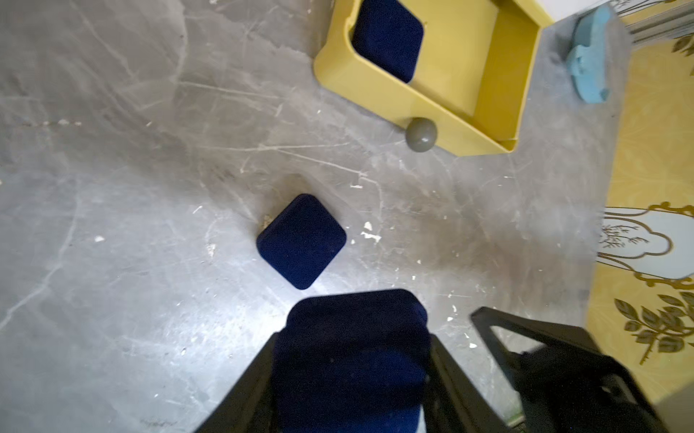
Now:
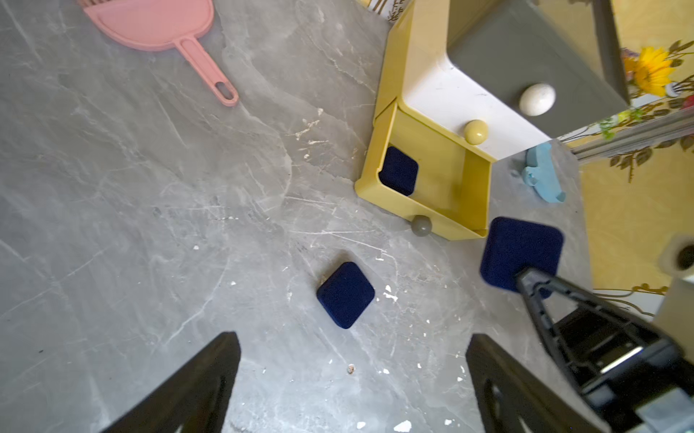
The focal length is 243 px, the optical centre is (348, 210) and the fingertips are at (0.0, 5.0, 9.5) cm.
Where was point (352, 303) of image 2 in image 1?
[311, 256]
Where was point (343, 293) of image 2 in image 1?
[296, 243]
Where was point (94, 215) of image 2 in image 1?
out of view
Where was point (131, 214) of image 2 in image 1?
out of view
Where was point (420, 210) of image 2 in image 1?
[422, 108]
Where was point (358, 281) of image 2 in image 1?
[320, 225]
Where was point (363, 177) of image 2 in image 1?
[327, 46]
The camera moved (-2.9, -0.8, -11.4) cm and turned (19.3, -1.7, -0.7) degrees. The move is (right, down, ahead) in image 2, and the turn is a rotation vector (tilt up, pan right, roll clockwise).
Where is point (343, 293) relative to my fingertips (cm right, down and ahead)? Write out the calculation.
Same point in image 1: (296, 243)
Lens distortion: small
Corrected for the turn = (296, 243) rotated by (-19.3, 1.7, 0.7) degrees = (297, 333)
Parallax in x = 297 - 343 = -46 px
Pixels from centre = 297 - 348 = -51 px
Depth = (focal length * move right - pixels from centre * move ahead) / parallax = (243 * (-2.9) - (-51) * (-11.4)) / (-46) = (-704.7 - 581.4) / (-46) = -1286.1 / (-46) = 28.0 cm
Right of the camera ~ -0.7 cm
Down from the camera ~ 9.0 cm
Offset = (right, down, depth) - fingertips = (-0.7, 9.0, 28.0) - (0.0, 5.0, 9.5) = (-0.7, 4.0, 18.5) cm
Between the fingers? no
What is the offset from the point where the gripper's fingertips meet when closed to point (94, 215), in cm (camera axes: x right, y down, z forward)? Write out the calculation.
Same point in image 1: out of view, so can't triangulate
Estimated depth ~ 21.8 cm
Right of the camera ~ -23.0 cm
Down from the camera ~ 0.5 cm
Offset = (right, down, depth) - fingertips = (-23.0, 0.5, 21.8) - (0.0, 5.0, 9.5) = (-23.0, -4.5, 12.3) cm
Between the fingers? no
